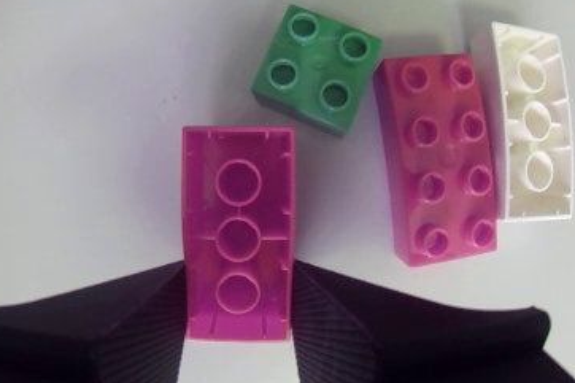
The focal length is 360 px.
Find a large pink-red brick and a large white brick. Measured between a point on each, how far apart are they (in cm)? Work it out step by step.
Large pink-red brick: pixel (237, 224), depth ≈ 10.3 cm
Large white brick: pixel (531, 121), depth ≈ 8.8 cm
Difference across the image ≈ 9.9 cm
Depth difference = 10.3 - 8.8 = 1.5 cm
Total distance = √(difference across the image² + depth difference²) = √(9.9² + 1.5²) = 10.0 cm
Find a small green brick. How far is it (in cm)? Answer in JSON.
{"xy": [316, 69], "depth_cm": 10.2}
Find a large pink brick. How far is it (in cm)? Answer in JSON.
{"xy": [437, 158], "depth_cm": 9.4}
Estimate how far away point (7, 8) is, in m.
0.145
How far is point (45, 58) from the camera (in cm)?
13.9
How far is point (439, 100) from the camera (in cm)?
9.5
